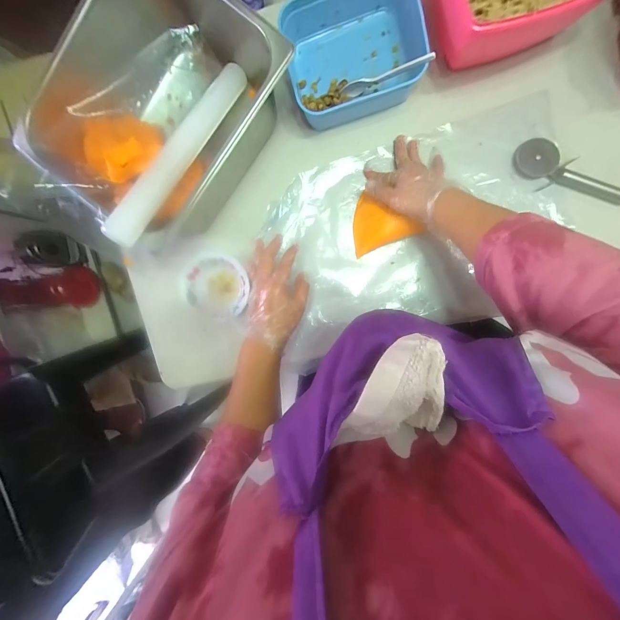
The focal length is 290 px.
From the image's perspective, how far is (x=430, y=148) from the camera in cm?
47.3

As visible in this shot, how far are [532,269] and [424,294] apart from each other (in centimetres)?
22.1

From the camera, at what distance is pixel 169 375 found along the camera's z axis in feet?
1.834

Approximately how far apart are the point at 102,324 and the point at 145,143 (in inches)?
44.89

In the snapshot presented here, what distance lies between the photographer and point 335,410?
0.599 feet

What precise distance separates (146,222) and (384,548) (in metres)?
0.438

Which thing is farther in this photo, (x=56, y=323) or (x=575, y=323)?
(x=56, y=323)

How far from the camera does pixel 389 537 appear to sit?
5.73 inches

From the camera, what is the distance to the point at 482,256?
0.329 meters

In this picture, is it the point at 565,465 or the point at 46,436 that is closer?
the point at 565,465

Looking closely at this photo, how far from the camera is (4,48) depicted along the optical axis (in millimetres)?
1112

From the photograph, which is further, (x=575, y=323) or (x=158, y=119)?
(x=158, y=119)

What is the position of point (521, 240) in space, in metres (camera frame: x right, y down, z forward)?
(0.218, -0.072, 0.296)

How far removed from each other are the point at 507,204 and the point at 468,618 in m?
0.532

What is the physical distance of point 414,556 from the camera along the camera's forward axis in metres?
0.135

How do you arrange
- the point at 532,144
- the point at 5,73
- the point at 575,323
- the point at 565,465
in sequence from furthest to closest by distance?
the point at 5,73
the point at 532,144
the point at 575,323
the point at 565,465

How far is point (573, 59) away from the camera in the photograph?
43.5 centimetres

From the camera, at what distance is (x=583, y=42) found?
1.406 ft

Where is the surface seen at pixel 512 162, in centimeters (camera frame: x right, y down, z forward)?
(32.6, -23.7, 46.1)

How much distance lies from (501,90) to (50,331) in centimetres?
156.2

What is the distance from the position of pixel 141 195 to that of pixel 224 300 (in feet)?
0.704

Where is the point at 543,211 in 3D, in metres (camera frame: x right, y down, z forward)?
(0.373, -0.157, 0.458)

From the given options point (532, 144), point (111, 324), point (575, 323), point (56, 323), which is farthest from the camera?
point (111, 324)
